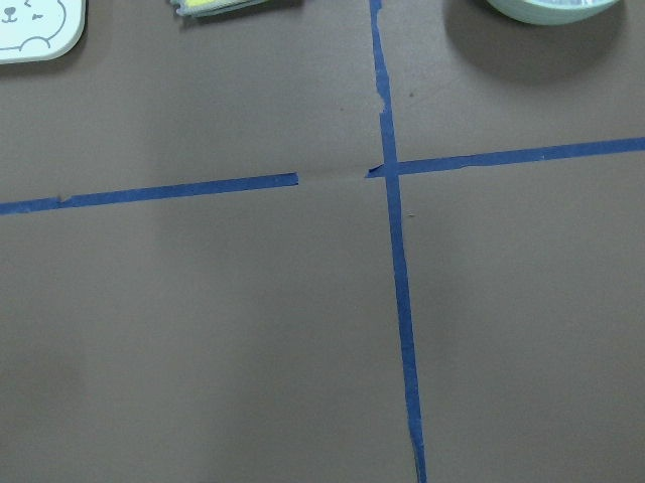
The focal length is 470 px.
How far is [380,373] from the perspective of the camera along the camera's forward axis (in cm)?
33.9

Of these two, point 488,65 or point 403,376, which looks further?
point 488,65

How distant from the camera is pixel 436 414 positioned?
33.2 cm

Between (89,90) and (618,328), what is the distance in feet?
1.47

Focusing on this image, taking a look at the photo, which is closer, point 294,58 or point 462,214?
point 462,214

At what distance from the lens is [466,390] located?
332 millimetres

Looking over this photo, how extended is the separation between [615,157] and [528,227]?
3.26 inches

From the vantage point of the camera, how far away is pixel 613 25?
354mm

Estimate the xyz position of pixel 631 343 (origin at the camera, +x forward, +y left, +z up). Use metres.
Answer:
(0.327, -0.216, -0.073)

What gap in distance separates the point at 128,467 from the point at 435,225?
29.2cm

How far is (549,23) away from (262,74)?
0.713 feet

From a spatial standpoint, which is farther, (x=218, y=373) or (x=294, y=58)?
(x=294, y=58)

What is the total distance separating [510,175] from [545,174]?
0.03 metres

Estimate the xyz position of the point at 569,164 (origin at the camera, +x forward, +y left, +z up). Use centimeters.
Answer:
(34.5, -18.2, 5.6)

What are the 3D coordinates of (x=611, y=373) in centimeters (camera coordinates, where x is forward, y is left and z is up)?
(32.5, -20.1, -9.4)

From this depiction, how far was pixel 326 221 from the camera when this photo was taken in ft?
1.17

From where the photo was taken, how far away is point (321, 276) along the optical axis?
35.1 cm

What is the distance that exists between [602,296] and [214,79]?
337 mm

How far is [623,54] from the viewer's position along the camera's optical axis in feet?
1.15

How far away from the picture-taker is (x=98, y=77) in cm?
38.7

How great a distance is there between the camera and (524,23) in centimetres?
36.1
